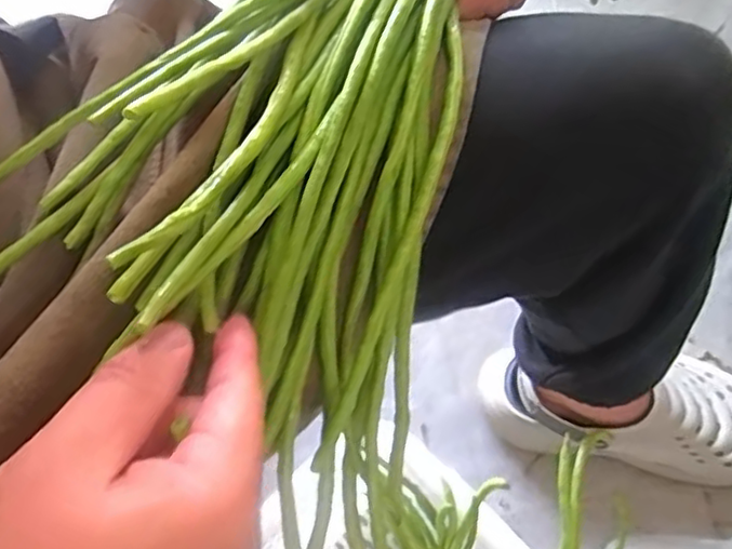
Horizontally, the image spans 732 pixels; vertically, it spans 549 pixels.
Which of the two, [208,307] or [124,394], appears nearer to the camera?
[124,394]

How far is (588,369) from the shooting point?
51.2 cm

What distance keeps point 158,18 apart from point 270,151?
12.5 cm

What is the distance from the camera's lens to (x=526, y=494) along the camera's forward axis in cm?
69.4

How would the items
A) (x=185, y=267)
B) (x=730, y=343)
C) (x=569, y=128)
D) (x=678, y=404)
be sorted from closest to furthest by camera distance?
(x=185, y=267)
(x=569, y=128)
(x=678, y=404)
(x=730, y=343)

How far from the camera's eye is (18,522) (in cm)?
17.9

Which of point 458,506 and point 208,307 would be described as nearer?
point 208,307

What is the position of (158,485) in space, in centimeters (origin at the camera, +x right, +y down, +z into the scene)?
(-5.5, 5.5, 18.6)

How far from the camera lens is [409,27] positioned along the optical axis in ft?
0.979

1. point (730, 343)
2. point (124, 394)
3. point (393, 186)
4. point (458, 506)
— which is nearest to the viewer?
point (124, 394)

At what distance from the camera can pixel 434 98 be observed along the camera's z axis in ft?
0.991

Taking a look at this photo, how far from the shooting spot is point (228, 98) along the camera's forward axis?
0.277 m

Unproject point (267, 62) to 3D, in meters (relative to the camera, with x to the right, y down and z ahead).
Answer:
(-0.042, -0.091, 0.278)

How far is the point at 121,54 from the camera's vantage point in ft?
0.990

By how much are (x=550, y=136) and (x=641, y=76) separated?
4.9 cm

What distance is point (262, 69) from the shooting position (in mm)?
277

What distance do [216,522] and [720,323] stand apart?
2.384 ft

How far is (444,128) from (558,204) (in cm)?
7.8

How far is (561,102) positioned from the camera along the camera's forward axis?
0.310 meters

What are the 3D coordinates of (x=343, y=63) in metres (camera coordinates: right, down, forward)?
(-0.010, -0.092, 0.283)

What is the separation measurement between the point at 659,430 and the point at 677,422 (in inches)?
0.70

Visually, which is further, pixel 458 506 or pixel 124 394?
pixel 458 506

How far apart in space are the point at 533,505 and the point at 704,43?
50.0 centimetres
